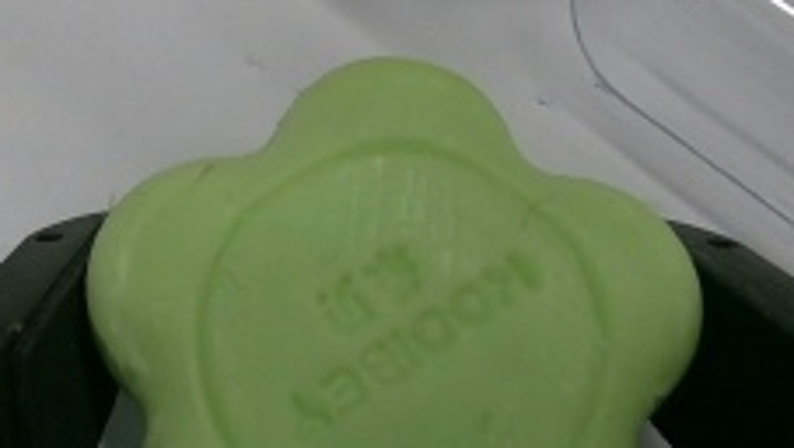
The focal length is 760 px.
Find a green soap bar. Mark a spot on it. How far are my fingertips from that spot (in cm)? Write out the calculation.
Where the fingertips would meet: at (366, 282), depth ≈ 11.2 cm
Green soap bar: at (397, 309), depth ≈ 6.3 cm
Ahead = object depth - fingertip depth = 6.3 - 11.2 = -4.9 cm
Right of the fingertips ≈ -0.1 cm
Down from the fingertips ≈ -0.1 cm
Distance = sqrt(ahead^2 + right^2 + down^2) = sqrt((-4.9)^2 + (-0.1)^2 + (-0.1)^2) = 4.9 cm
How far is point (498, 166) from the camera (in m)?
0.07
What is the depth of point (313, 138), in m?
0.07
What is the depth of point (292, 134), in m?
0.07
